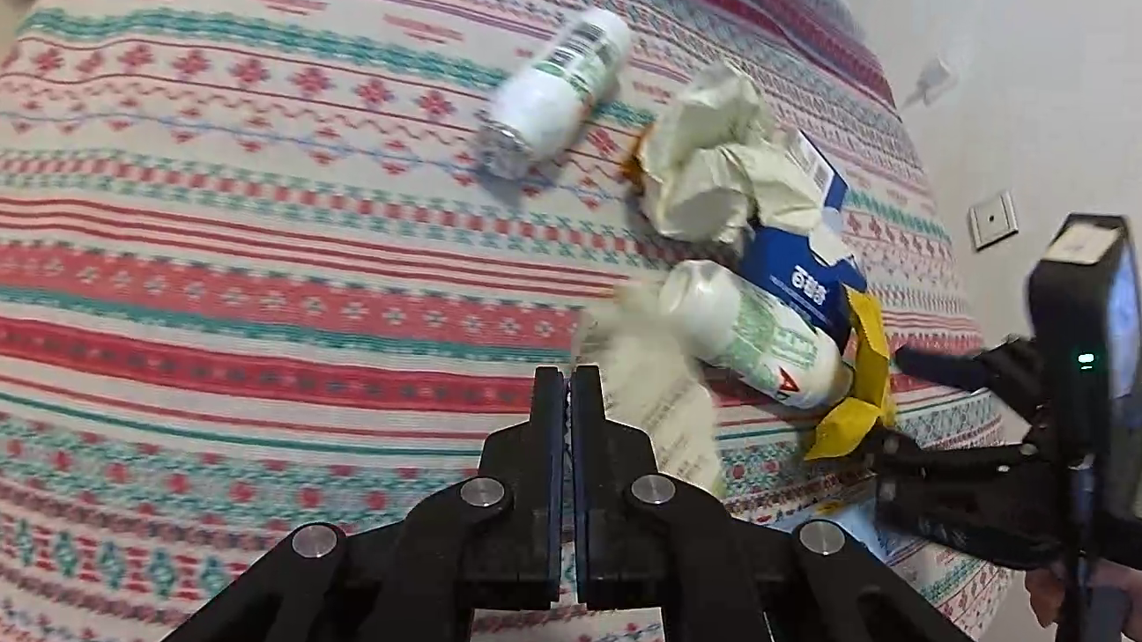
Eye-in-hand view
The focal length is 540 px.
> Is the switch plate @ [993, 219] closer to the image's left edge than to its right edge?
no
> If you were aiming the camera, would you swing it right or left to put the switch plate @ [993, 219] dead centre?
right
